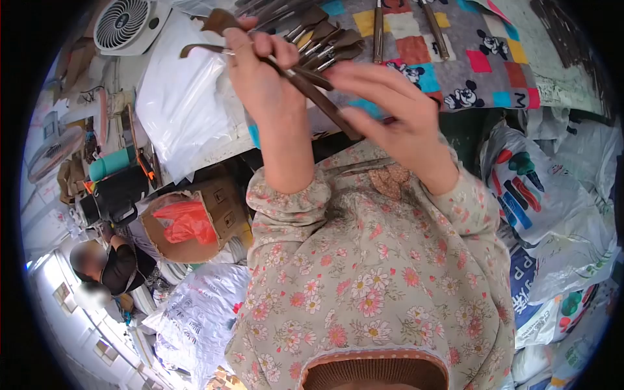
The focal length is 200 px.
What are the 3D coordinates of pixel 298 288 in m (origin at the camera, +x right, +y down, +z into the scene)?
(-0.033, 0.099, 0.211)

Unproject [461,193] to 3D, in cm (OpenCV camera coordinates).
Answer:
(16.6, -0.9, 20.6)

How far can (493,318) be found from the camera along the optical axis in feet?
0.366

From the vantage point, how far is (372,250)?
17.2 cm

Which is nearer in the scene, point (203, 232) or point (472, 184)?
point (472, 184)

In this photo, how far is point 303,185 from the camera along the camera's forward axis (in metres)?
0.255

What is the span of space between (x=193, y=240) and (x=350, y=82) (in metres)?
0.804

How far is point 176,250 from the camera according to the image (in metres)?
0.713

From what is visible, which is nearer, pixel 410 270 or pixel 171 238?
pixel 410 270

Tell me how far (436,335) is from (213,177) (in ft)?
2.501

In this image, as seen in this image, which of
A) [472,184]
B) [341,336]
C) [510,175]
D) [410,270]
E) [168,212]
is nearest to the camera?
[341,336]

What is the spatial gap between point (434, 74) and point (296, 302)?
0.350 metres

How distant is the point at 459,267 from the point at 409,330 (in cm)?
10.7

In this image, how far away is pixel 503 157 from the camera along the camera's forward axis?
1.419 feet

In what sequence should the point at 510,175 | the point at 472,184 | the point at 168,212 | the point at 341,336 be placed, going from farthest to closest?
the point at 168,212
the point at 510,175
the point at 472,184
the point at 341,336

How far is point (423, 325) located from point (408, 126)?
0.155 m

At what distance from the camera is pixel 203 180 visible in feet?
2.135

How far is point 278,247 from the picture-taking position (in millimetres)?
266

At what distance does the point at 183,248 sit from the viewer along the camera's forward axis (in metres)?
0.690

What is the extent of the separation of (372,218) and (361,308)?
0.328 feet

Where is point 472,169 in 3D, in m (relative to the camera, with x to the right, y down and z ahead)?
(0.596, -0.133, 0.655)

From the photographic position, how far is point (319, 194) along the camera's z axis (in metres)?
0.270

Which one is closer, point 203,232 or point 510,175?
point 510,175
